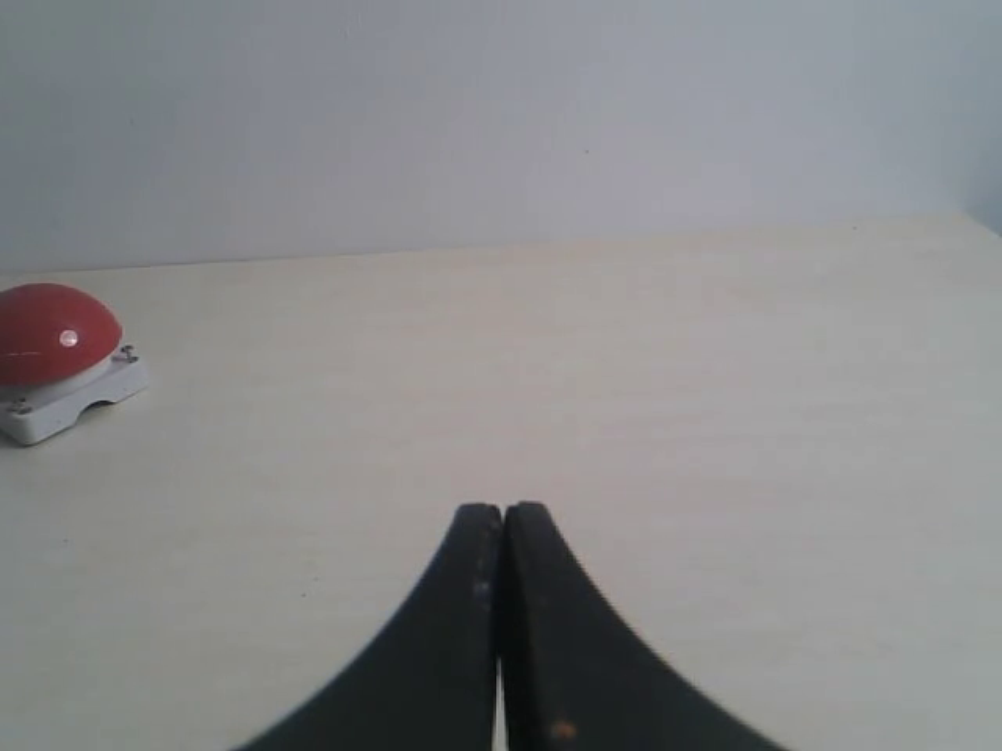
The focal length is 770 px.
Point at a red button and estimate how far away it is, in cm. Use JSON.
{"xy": [55, 335], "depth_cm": 46.5}
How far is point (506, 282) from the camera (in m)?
0.630
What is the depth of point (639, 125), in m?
0.642
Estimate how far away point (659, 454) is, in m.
0.436
